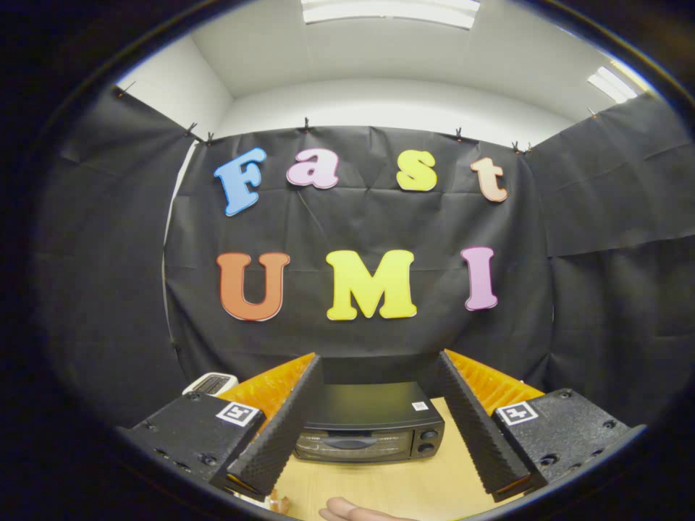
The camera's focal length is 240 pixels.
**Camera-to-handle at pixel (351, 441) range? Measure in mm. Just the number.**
323

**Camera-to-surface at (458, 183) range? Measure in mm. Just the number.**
971

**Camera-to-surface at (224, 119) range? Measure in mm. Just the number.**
1215

